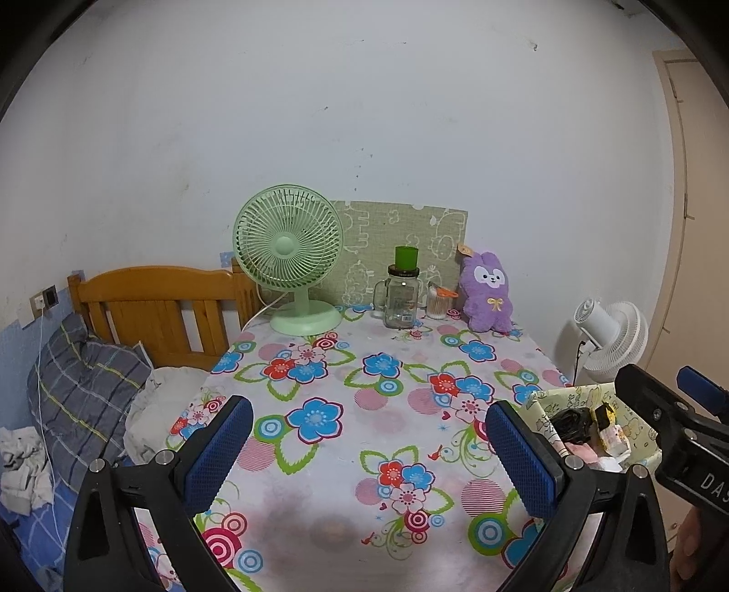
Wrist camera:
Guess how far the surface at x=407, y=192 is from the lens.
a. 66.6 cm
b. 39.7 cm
a.

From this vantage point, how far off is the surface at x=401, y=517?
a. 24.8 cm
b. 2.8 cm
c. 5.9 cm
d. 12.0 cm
a.

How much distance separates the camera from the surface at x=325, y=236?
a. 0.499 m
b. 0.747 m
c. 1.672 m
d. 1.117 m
a.

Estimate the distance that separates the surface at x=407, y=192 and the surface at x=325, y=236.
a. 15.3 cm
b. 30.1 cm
b.

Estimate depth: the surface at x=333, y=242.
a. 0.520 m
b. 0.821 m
a.

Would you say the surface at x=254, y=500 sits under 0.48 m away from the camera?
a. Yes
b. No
a.

